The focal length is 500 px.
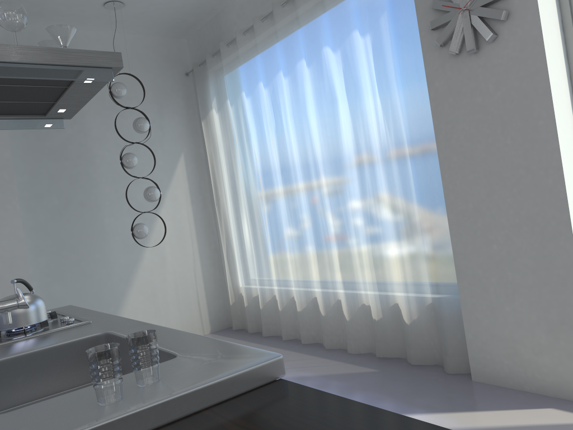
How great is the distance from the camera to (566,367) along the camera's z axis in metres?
2.73

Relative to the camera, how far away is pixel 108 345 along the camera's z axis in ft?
3.73

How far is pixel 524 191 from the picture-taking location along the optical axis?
2.79 m

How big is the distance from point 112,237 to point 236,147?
1.62 m

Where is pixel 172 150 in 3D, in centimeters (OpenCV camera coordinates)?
(-132, -74, 574)

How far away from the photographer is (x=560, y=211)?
265 centimetres

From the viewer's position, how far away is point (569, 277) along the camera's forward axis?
266 cm

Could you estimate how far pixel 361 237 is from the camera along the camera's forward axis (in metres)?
3.95

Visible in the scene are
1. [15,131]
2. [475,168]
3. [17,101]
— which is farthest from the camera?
[15,131]

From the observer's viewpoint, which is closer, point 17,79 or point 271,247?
point 17,79

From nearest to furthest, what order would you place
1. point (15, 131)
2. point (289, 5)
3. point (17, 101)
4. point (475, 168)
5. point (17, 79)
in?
point (17, 79) → point (17, 101) → point (475, 168) → point (289, 5) → point (15, 131)

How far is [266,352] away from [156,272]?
4.43m

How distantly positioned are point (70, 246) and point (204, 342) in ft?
13.0

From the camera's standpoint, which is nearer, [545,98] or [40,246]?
[545,98]

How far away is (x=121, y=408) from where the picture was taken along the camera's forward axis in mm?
1041

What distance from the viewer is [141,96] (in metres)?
5.57

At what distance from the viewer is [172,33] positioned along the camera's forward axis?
5713mm

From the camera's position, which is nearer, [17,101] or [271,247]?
[17,101]

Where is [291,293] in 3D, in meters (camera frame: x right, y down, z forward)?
(0.05, 0.77, 4.85)

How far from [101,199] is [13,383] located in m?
3.65

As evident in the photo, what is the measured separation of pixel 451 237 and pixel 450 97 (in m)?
0.88

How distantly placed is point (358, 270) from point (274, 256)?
43.3 inches

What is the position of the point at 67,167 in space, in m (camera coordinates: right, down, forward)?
(-2.22, -0.48, 5.03)
